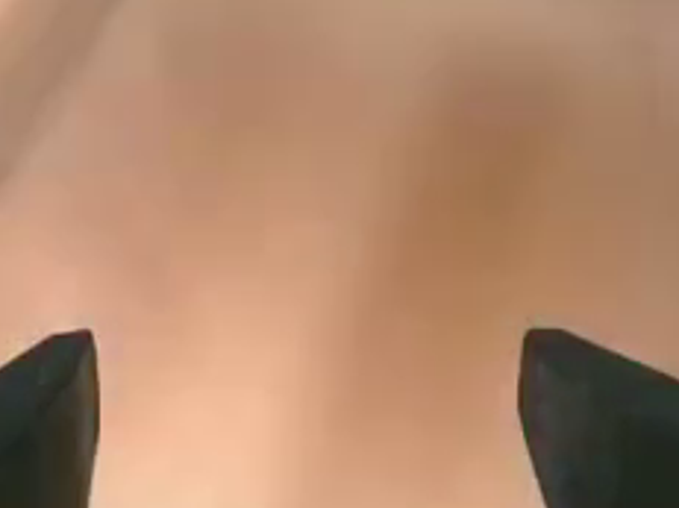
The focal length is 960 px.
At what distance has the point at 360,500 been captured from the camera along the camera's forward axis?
11.37 inches

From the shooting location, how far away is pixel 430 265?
1.081ft

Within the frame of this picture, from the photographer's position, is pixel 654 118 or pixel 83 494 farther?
pixel 654 118

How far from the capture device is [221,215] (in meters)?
0.349

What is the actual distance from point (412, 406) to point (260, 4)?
7.70 inches

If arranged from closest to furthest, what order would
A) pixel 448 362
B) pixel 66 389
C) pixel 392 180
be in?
pixel 66 389, pixel 448 362, pixel 392 180

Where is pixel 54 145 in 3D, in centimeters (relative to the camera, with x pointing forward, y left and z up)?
(37.6, 11.7, 4.4)

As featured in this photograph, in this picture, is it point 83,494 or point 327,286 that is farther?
point 327,286

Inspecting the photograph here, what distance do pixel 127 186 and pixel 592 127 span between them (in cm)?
17.3

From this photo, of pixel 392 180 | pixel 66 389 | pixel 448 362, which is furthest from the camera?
pixel 392 180

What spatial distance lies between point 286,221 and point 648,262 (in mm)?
121

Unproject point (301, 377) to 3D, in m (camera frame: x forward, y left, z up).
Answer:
(0.312, 0.014, -0.039)

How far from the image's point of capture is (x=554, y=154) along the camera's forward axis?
34.8 cm

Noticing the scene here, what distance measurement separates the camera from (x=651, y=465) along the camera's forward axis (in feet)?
0.278

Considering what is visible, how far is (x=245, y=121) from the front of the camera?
1.223 ft

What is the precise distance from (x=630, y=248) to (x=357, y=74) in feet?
0.406

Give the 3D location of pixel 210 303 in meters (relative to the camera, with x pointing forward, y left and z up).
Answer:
(0.330, 0.046, -0.017)

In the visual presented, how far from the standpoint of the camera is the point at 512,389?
0.991 ft

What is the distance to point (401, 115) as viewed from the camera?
14.37 inches

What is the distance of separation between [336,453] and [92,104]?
0.183m

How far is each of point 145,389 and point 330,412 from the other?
0.062 meters

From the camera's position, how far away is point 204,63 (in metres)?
0.392
